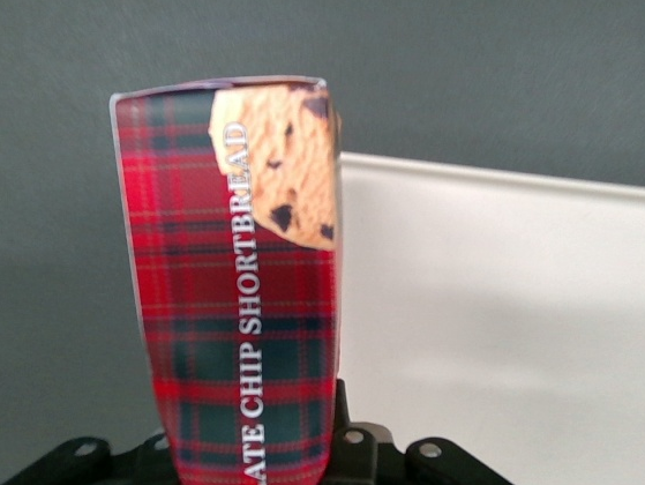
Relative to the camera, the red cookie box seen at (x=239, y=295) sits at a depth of 3.2 inches.
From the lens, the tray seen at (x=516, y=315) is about 9.3 inches away.
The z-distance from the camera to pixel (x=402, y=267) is 9.1 inches.
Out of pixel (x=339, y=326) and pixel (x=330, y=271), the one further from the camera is pixel (x=339, y=326).
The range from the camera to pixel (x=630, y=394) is 9.6 inches.
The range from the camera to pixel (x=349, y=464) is 3.9 inches.
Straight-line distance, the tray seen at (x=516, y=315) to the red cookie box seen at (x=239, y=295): 7.8 inches.
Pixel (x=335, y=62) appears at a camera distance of 8.5 inches.
